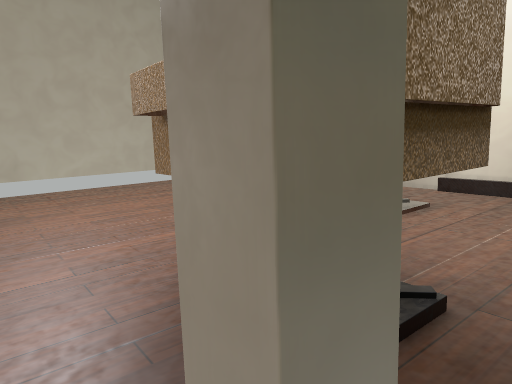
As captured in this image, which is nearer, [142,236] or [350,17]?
[350,17]

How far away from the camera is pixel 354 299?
256 millimetres

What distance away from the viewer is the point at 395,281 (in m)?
0.288

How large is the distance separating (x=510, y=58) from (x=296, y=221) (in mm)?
3383

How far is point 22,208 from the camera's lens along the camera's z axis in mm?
3111

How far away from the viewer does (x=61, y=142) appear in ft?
18.724

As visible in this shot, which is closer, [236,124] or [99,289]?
[236,124]

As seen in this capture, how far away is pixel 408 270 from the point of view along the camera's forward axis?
4.689ft

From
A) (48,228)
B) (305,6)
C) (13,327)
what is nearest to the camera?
(305,6)

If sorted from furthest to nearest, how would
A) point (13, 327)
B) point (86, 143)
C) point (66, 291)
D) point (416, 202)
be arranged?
1. point (86, 143)
2. point (416, 202)
3. point (66, 291)
4. point (13, 327)

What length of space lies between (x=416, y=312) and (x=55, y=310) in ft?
3.599

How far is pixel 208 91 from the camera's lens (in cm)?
24.2

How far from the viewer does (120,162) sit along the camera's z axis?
20.646 feet

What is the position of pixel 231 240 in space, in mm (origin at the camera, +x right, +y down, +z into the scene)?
(-16, 32, 241)

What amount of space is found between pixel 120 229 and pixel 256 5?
7.354ft

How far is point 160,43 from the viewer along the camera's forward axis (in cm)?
652.6

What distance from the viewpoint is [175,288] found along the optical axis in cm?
133.2

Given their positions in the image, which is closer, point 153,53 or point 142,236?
point 142,236

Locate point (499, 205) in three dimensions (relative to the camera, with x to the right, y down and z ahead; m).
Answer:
(1.704, 0.094, 2.582)

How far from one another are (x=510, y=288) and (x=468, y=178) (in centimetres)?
217.5

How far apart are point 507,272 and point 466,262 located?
147mm

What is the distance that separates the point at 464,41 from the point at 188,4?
0.769 m

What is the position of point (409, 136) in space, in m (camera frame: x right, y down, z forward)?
(0.314, -0.114, 0.755)
